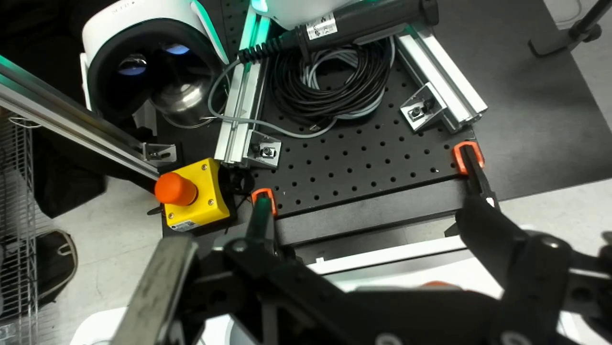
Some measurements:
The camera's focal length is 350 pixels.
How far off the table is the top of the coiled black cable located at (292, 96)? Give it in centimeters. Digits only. 4.8
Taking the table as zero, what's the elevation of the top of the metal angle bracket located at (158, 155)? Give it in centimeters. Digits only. 3.5
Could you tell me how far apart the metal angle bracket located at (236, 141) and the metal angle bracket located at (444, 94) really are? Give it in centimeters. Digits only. 27.0
